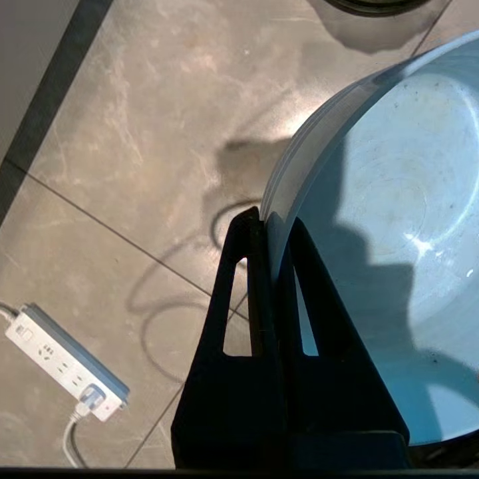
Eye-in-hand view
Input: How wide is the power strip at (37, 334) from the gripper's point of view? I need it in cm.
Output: 6.9 centimeters
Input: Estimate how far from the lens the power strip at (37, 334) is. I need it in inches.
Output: 27.2 inches
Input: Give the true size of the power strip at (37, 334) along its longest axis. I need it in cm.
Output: 22.2 centimeters
